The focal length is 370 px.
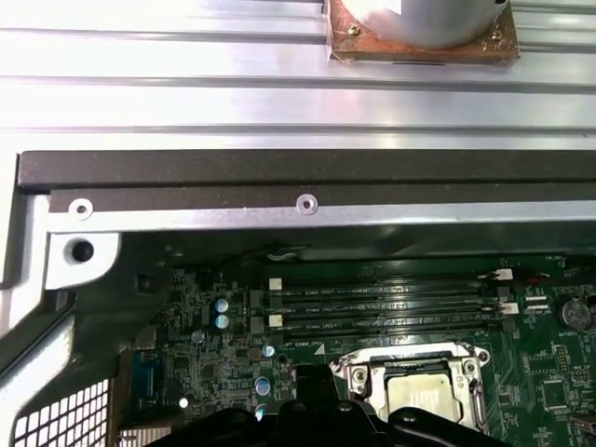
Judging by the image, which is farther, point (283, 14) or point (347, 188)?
point (283, 14)

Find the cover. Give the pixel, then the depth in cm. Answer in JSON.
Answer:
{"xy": [358, 377], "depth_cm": 21.6}

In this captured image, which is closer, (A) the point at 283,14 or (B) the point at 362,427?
(B) the point at 362,427

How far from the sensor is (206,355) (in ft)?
0.70

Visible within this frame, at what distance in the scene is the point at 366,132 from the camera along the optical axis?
28.1cm

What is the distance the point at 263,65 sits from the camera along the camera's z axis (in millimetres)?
284

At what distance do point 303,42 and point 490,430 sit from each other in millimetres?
301

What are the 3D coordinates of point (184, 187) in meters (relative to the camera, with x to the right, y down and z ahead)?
(-0.026, -0.009, 0.083)

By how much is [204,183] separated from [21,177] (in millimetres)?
39

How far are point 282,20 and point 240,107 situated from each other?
8.4cm

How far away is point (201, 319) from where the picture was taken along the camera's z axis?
0.717 feet

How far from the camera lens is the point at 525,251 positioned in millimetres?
242

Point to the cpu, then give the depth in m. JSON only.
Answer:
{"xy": [419, 392], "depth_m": 0.214}

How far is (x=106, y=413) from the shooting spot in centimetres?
16.9

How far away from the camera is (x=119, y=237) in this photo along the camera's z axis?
81mm

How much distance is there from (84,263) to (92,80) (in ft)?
0.80

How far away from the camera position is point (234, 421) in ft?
0.33

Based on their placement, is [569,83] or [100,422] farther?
[569,83]

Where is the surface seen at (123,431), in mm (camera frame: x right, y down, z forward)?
(-85, 99, 176)
